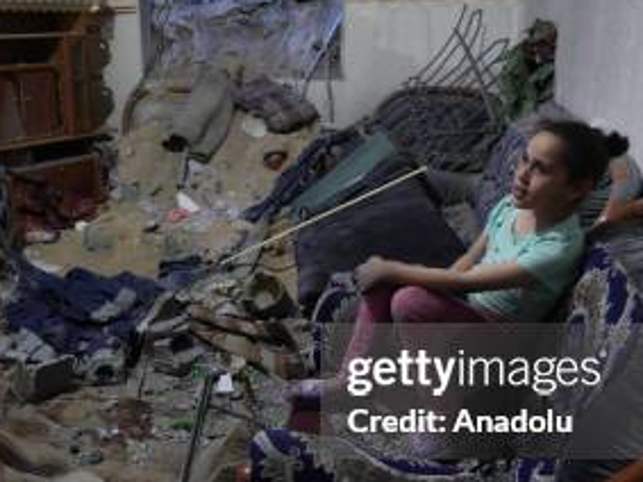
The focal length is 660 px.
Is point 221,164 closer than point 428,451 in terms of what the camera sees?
No

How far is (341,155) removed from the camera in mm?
4486

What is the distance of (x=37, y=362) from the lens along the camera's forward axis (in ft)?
8.69

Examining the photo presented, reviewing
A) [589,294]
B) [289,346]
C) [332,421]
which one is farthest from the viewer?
[289,346]

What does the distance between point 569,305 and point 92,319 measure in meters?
2.06

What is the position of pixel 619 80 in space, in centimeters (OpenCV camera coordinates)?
(94, -52, 236)

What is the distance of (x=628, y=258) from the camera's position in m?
1.49

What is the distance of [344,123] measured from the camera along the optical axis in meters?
5.44

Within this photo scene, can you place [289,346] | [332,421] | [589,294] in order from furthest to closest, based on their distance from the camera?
[289,346]
[332,421]
[589,294]

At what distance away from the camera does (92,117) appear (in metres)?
5.36

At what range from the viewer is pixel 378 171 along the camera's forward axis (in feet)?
12.1

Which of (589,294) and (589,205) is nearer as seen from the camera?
(589,294)

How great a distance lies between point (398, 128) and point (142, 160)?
201cm

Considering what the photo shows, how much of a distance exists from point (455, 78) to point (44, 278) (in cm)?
336

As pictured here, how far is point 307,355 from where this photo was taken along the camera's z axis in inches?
92.5

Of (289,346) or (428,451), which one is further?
(289,346)

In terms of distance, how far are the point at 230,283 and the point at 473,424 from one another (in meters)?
1.91

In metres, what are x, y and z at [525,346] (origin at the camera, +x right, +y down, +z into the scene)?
(0.50, 0.27, 1.81)

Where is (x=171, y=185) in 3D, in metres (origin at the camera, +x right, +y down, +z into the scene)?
(-1.20, -0.44, 5.06)

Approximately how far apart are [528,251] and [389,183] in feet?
5.40

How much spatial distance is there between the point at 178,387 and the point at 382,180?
1.63m

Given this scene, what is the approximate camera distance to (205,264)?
12.4 ft

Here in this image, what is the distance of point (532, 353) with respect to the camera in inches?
70.7
